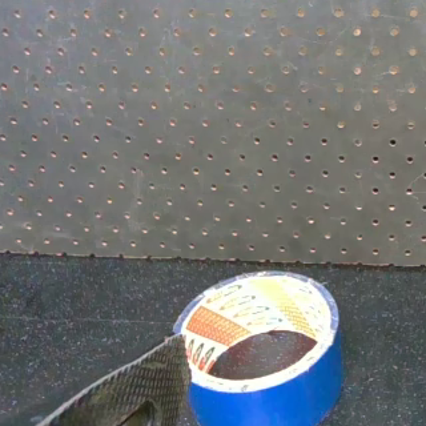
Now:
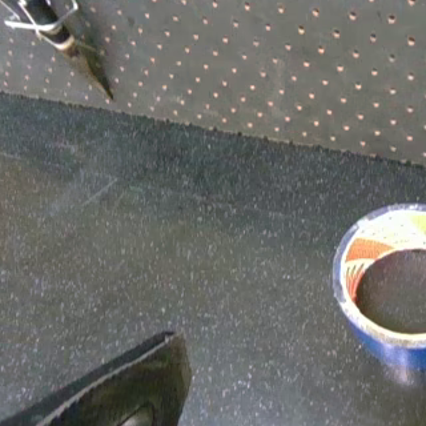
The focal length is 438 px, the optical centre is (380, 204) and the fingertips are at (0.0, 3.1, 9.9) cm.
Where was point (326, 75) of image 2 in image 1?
[183, 180]
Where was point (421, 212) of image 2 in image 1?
[269, 277]
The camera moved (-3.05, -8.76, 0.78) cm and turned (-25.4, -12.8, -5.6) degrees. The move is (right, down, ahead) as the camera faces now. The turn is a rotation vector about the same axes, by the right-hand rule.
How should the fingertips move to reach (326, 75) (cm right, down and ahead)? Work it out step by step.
In image 1: (183, 180)
Lens distortion: small
Without the rotation = (183, 180) rotated by (25.4, 12.8, 5.6) degrees = (287, -41)
Shift in y = -41 − 75 = -116 px
Pixels from centre = -41 − 204 = -245 px
Depth = (focal length × move down − pixels from centre × move ahead) / shift = (438 × (-8.76) − (-245) × 0.78) / (-116) = (-3836.88 − (-191.1)) / (-116) = -3645.78 / (-116) = 31.4 cm
Right of the camera = (x − centre x) × depth / focal length = (326 − 380) × 31.4 / 438 = -3.9 cm
Down from the camera = (y − centre y) × depth / focal length = (75 − 204) × 31.4 / 438 = -9.2 cm
Offset = (right, down, depth) − fingertips = (-3.9, -9.2, 31.4) − (0.0, 3.1, 9.9) = (-3.9, -12.3, 21.5) cm
Between the fingers? no
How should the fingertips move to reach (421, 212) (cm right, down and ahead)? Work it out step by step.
In image 1: (269, 277)
Lens distortion: small
Without the rotation = (269, 277) rotated by (25.4, 12.8, 5.6) degrees = (372, 73)
Shift in y = 73 − 212 = -139 px
Pixels from centre = 73 − 204 = -131 px
Depth = (focal length × move down − pixels from centre × move ahead) / shift = (438 × (-8.76) − (-131) × 0.78) / (-139) = (-3836.88 − (-102.18)) / (-139) = -3734.7 / (-139) = 26.9 cm
Right of the camera = (x − centre x) × depth / focal length = (421 − 380) × 26.9 / 438 = 2.5 cm
Down from the camera = (y − centre y) × depth / focal length = (212 − 204) × 26.9 / 438 = 0.5 cm
Offset = (right, down, depth) − fingertips = (2.5, 0.5, 26.9) − (0.0, 3.1, 9.9) = (2.5, -2.6, 17.0) cm
Between the fingers? no
